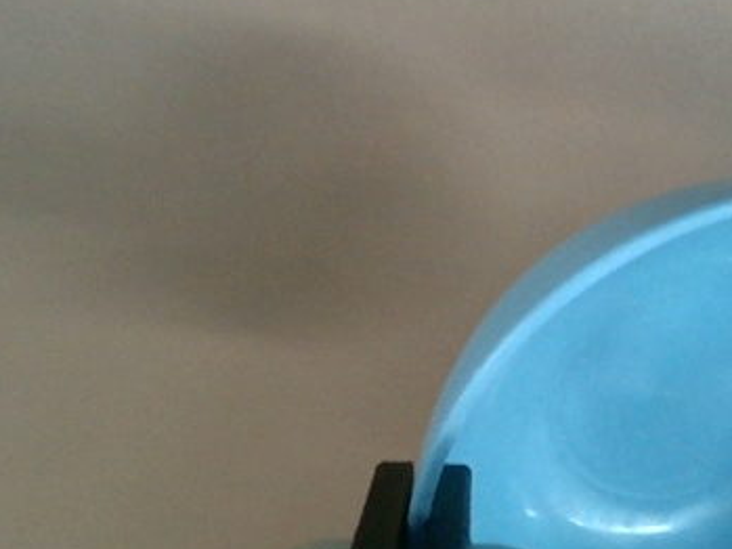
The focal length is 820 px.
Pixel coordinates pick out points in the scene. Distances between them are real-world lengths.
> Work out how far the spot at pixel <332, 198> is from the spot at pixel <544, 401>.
Best guess: 20.4 centimetres.
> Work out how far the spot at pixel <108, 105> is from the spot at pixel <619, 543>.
Best guess: 27.2 centimetres.
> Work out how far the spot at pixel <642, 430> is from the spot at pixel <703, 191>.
Best guess: 7.4 centimetres.
